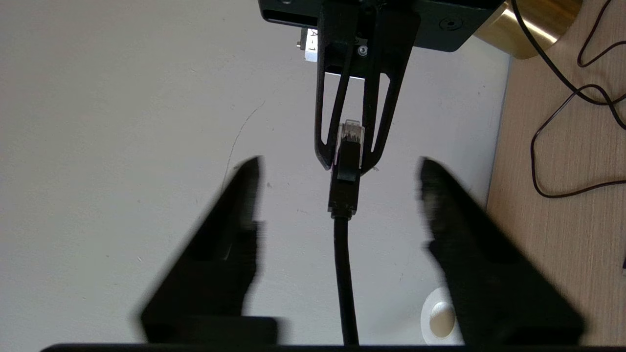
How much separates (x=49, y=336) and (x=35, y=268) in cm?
7.2

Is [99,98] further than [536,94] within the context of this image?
No

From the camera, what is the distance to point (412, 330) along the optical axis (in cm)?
43.1

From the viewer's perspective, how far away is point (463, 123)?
0.511 metres

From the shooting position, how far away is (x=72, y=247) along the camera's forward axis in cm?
33.5

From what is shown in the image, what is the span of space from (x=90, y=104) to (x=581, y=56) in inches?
24.52

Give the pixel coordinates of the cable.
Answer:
(345, 274)

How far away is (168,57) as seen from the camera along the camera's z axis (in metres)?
0.394

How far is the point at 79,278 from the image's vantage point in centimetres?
33.2

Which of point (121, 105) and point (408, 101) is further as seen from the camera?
point (408, 101)

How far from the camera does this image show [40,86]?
1.144 ft

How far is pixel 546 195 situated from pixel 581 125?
96 millimetres

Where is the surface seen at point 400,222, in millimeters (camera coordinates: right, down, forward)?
(126, 60, 450)

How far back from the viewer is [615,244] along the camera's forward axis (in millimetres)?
321

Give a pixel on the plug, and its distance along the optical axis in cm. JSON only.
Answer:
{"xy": [348, 166], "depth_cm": 12.6}

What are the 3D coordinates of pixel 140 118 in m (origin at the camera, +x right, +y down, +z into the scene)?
(-0.209, -0.075, 0.373)

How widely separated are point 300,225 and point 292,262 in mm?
48

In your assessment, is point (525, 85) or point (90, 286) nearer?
point (90, 286)

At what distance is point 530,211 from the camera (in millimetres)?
424
